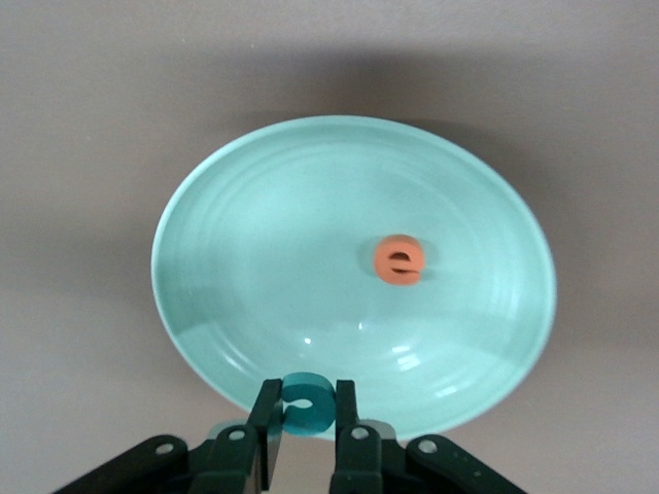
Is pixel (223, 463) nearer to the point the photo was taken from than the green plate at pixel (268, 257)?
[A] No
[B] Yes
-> [B] Yes
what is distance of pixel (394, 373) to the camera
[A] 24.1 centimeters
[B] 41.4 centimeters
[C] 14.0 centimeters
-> [A] 24.1 centimeters
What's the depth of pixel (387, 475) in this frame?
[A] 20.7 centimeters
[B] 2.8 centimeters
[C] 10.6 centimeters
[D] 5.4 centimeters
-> [C] 10.6 centimeters
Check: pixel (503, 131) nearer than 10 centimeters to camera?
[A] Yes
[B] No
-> [B] No
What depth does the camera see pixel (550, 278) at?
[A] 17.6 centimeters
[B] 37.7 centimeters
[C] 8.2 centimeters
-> [A] 17.6 centimeters
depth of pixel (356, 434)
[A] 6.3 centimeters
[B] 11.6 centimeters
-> [B] 11.6 centimeters
